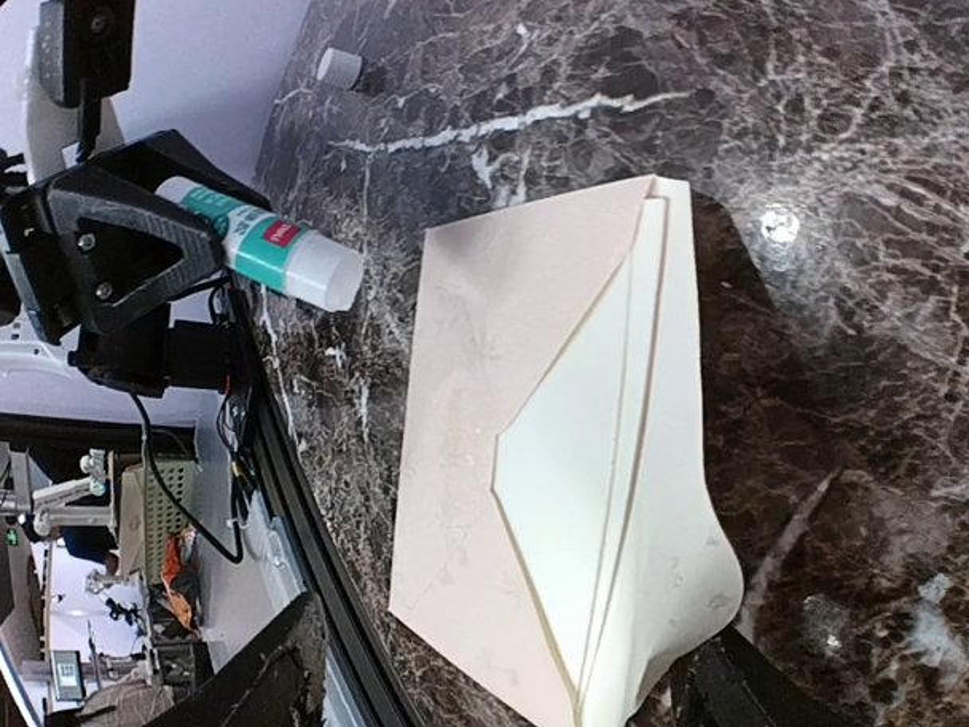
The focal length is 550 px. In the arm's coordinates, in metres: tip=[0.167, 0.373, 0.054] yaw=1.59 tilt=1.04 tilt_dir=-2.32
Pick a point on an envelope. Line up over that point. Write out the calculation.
Envelope: pixel (564, 560)
Where the gripper would land: (639, 581)
Error right in the picture: about -0.025 m
Error up in the picture: about 0.002 m
Picture right, in the arm's axes = (cos(yaw), sin(yaw)) = (cos(1.59), sin(1.59)) = (-0.019, 1.000)
Picture up, in the arm's axes = (-sin(yaw), cos(yaw)) = (-1.000, -0.019)
Move = error right * picture right + error up * picture up = -0.025 * (-0.019, 1.000) + 0.002 * (-1.000, -0.019) = (-0.002, -0.025) m
New position = tip + move = (0.167, 0.373) + (-0.002, -0.025) = (0.165, 0.348) m
Length of the move = sqrt((-0.002)^2 + (-0.025)^2) = 0.025 m
Already lined up (within 0.02 m)? 0.025 >= 0.02, so no
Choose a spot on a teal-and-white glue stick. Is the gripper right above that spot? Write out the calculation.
Teal-and-white glue stick: pixel (274, 252)
Where the gripper would land: (639, 581)
Error right in the picture: about -0.079 m
Error up in the picture: about 0.093 m
Picture right, in the arm's axes = (cos(yaw), sin(yaw)) = (cos(1.59), sin(1.59)) = (-0.019, 1.000)
Picture up, in the arm's axes = (-sin(yaw), cos(yaw)) = (-1.000, -0.019)
Move = error right * picture right + error up * picture up = -0.079 * (-0.019, 1.000) + 0.093 * (-1.000, -0.019) = (-0.091, -0.081) m
New position = tip + move = (0.167, 0.373) + (-0.091, -0.081) = (0.076, 0.292) m
Length of the move = sqrt((-0.091)^2 + (-0.081)^2) = 0.122 m
Lined up (within 0.02 m)? 0.122 >= 0.02, so no
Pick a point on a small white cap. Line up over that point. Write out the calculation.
Small white cap: pixel (338, 69)
Where the gripper would land: (639, 581)
Error right in the picture: about -0.191 m
Error up in the picture: about 0.266 m
Picture right, in the arm's axes = (cos(yaw), sin(yaw)) = (cos(1.59), sin(1.59)) = (-0.019, 1.000)
Picture up, in the arm's axes = (-sin(yaw), cos(yaw)) = (-1.000, -0.019)
Move = error right * picture right + error up * picture up = -0.191 * (-0.019, 1.000) + 0.266 * (-1.000, -0.019) = (-0.262, -0.196) m
New position = tip + move = (0.167, 0.373) + (-0.262, -0.196) = (-0.095, 0.177) m
Length of the move = sqrt((-0.262)^2 + (-0.196)^2) = 0.327 m
Already lined up (within 0.02 m)? 0.327 >= 0.02, so no
